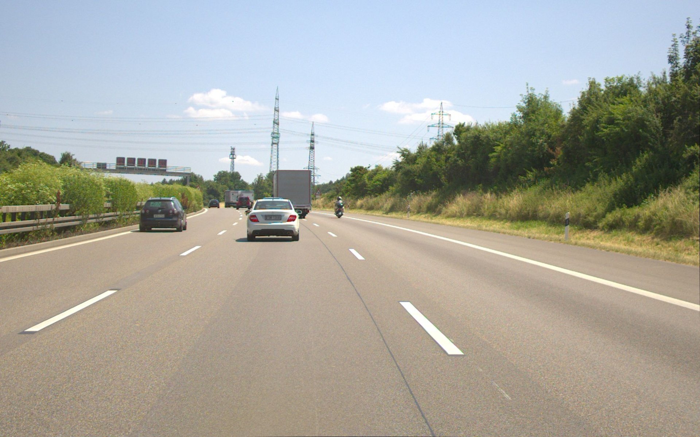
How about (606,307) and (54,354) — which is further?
(606,307)

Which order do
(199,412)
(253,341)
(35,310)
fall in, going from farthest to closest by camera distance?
1. (35,310)
2. (253,341)
3. (199,412)

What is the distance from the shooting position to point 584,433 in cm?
812

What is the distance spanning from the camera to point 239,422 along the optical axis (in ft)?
27.7

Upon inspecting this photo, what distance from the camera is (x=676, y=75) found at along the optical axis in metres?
57.7

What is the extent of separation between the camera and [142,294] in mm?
18908

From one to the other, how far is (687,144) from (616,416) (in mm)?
42573

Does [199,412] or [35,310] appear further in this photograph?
[35,310]

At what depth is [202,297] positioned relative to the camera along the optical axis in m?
18.3

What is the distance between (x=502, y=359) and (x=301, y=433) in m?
4.12

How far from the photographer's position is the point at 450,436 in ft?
26.0

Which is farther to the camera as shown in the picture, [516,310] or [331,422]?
[516,310]

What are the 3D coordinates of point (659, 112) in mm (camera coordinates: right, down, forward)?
(13726, -4460, 54982)

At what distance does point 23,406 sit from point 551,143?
231 ft

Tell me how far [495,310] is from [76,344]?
624 cm

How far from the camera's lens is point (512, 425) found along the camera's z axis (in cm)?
834

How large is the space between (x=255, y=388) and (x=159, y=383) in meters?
0.86

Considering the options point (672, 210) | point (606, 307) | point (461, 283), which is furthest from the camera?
point (672, 210)

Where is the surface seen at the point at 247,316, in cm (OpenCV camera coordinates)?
(-126, 128, 1563)

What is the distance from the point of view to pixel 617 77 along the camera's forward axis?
6728 cm

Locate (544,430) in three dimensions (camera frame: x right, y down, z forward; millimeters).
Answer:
(1285, 1413, 8175)

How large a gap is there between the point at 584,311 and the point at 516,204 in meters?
56.7

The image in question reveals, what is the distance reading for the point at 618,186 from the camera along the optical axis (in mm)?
53818
